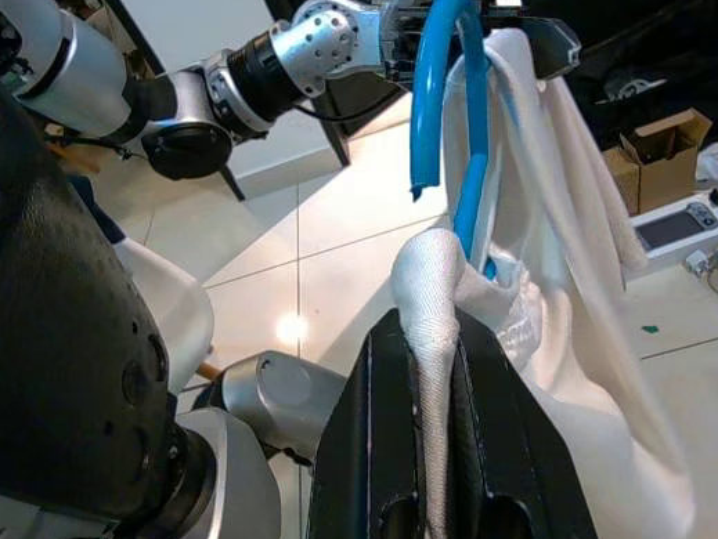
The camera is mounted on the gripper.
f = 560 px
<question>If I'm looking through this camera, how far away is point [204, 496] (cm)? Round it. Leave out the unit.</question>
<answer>36</answer>
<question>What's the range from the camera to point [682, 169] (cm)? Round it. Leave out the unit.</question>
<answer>107</answer>
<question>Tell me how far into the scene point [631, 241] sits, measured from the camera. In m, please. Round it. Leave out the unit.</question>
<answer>0.28</answer>
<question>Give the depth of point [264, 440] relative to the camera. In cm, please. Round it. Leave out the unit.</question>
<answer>47</answer>
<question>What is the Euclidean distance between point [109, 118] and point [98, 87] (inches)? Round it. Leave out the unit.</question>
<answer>1</answer>
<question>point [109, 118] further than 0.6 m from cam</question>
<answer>No</answer>
